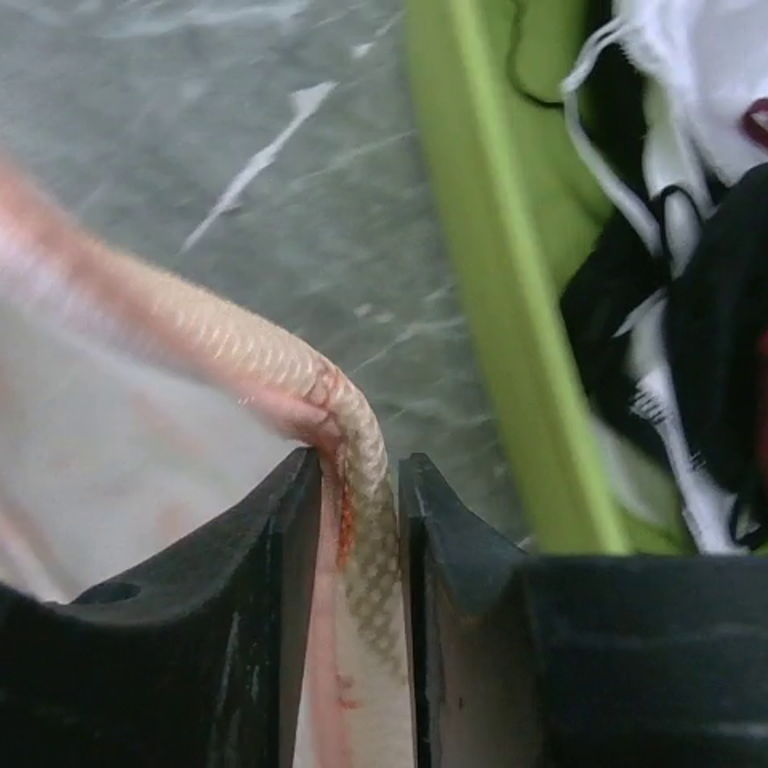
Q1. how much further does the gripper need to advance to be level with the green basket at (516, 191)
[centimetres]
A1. 11.3

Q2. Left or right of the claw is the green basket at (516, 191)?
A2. right

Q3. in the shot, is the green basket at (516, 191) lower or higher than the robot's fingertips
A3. higher

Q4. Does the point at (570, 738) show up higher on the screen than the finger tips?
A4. no

